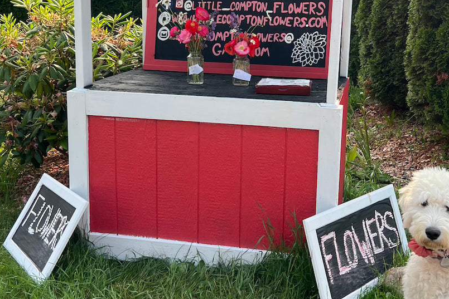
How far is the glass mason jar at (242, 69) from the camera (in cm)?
314.6
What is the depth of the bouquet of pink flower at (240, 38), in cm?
320.3
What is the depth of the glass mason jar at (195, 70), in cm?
316.0
